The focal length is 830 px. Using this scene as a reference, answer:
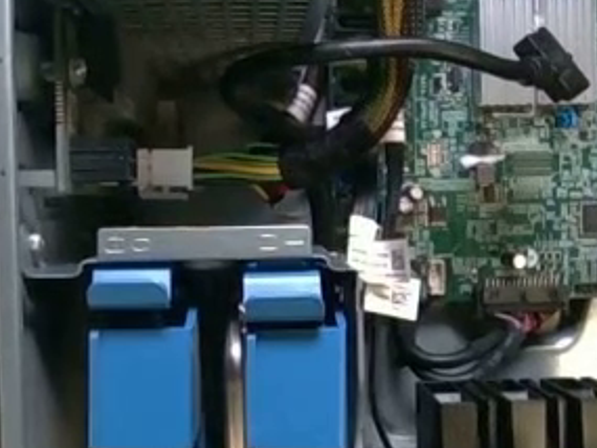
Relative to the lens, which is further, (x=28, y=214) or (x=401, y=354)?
(x=401, y=354)

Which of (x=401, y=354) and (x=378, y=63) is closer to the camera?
(x=378, y=63)

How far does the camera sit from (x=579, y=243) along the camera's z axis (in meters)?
0.317

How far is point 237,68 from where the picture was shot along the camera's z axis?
0.799ft

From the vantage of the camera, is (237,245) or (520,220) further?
(520,220)

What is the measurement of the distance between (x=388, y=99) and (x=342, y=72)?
0.245 ft

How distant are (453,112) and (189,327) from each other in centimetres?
17.4

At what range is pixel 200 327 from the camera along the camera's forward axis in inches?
7.16

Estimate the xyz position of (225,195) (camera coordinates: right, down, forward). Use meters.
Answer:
(-0.023, -0.009, 0.258)

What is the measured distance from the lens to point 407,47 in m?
0.227

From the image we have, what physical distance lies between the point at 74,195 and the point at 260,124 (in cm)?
11.3

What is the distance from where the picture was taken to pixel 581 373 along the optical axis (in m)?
0.333

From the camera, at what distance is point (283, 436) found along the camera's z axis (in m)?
0.173

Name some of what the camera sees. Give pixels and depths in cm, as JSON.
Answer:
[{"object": "disk", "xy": [296, 382], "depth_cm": 17.3}]

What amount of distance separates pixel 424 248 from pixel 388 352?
44 mm

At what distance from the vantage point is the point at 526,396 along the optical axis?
0.806 ft

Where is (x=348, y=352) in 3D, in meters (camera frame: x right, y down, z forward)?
(0.011, 0.028, 0.178)

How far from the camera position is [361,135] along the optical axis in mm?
240
